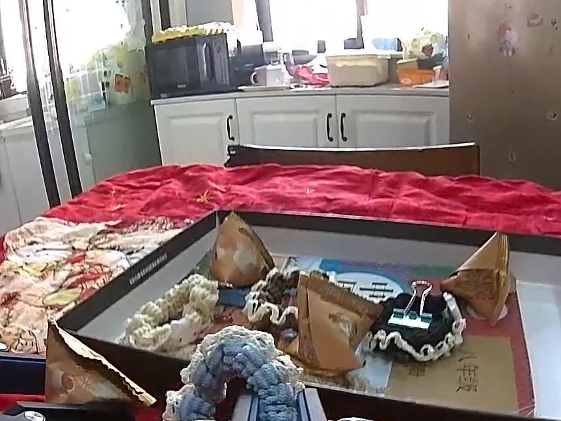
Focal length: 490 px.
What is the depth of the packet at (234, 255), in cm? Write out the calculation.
True span ≈ 4.6 cm
Edge pixels: (215, 237), (260, 278)
Span in the image = √((260 - 215)² + (278 - 237)²) = 61 px
Depth = focal length · true span / span in the image = 490 · 4.6 / 61 = 37.0 cm
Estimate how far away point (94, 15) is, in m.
1.881
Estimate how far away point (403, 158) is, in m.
0.822
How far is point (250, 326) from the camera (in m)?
0.323
